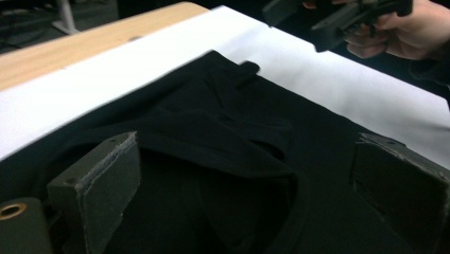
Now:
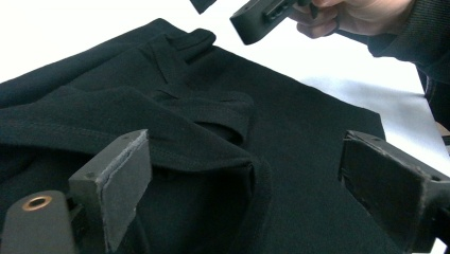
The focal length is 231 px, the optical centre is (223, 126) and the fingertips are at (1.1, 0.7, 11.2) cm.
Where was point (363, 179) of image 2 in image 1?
[377, 184]
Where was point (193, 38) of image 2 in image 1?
[242, 69]
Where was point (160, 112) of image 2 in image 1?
[223, 131]
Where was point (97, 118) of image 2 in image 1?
[181, 132]
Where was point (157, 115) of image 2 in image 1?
[221, 133]
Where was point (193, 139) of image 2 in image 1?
[247, 153]
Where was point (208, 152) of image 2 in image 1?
[258, 164]
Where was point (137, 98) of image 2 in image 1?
[208, 119]
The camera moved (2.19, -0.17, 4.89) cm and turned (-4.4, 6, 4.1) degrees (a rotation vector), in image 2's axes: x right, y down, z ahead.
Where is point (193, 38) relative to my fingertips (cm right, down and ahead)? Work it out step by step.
Match in image 1: (242, 69)
Lens distortion: small
With the camera's turn undone = (242, 69) rotated by (4.4, -6, -4.1) degrees = (213, 50)
Parallax in x = 213 - 193 = 20 px
Pixels from centre = 213 - 223 = -10 px
Depth = (focal length · move right - pixels from centre · move ahead) / parallax = (231 · 2.19 - (-10) · 4.89) / 20 = (505.89 - (-48.9)) / 20 = 554.79 / 20 = 27.7 cm
Right of the camera = (x - centre x) · depth / focal length = (193 - 223) · 27.7 / 231 = -3.6 cm
Down from the camera = (y - centre y) · depth / focal length = (38 - 126) · 27.7 / 231 = -10.6 cm
From the fingertips = (right, down, depth) - fingertips = (-3.6, -10.6, 27.7) - (1.1, 0.7, 11.2) = (-4.7, -11.3, 16.5) cm
If I closed now, would that point be between the fingertips? no
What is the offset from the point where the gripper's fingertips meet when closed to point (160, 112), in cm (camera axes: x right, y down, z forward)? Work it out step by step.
Match in image 1: (223, 131)
Lens distortion: small
With the camera's turn undone = (223, 131) rotated by (4.4, -6, -4.1) degrees = (198, 114)
Parallax in x = 198 - 160 = 38 px
Pixels from centre = 198 - 223 = -25 px
Depth = (focal length · move right - pixels from centre · move ahead) / parallax = (231 · 2.19 - (-25) · 4.89) / 38 = (505.89 - (-122.25)) / 38 = 628.14 / 38 = 16.5 cm
Right of the camera = (x - centre x) · depth / focal length = (160 - 223) · 16.5 / 231 = -4.5 cm
Down from the camera = (y - centre y) · depth / focal length = (112 - 126) · 16.5 / 231 = -1.0 cm
From the fingertips = (right, down, depth) - fingertips = (-4.5, -1.0, 16.5) - (1.1, 0.7, 11.2) = (-5.6, -1.7, 5.3) cm
If I closed now, would that point be between the fingertips? no
